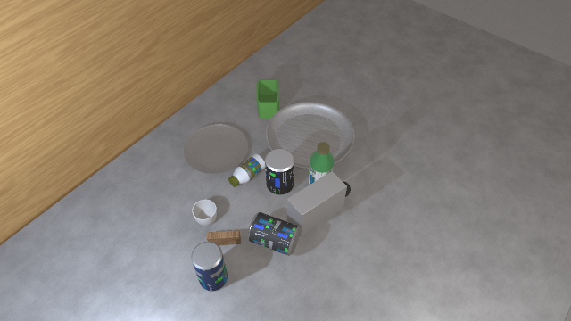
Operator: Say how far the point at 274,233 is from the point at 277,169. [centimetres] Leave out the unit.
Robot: 16
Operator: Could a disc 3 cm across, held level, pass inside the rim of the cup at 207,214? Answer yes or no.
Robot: yes
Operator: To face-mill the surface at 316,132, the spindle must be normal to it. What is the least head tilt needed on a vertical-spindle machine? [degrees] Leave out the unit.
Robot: 0
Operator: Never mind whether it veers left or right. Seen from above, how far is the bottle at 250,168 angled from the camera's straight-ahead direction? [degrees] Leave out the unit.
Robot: 44
